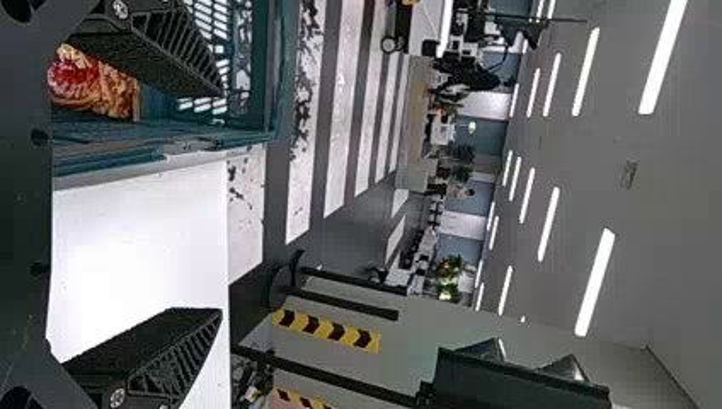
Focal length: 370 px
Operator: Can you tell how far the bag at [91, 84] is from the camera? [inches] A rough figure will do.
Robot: 13 inches
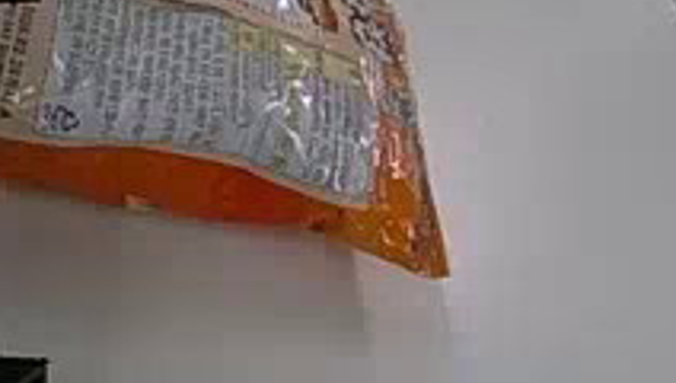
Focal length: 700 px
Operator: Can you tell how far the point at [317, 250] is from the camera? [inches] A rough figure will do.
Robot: 11 inches
